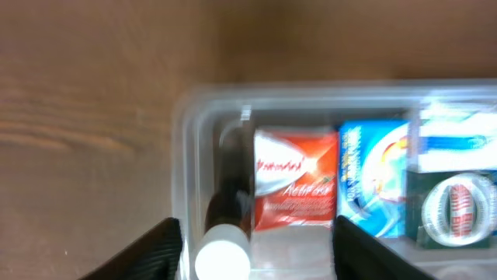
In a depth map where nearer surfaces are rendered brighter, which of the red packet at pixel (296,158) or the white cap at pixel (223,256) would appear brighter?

the white cap

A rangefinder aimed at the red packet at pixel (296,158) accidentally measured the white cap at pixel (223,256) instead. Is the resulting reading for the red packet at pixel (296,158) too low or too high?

too low

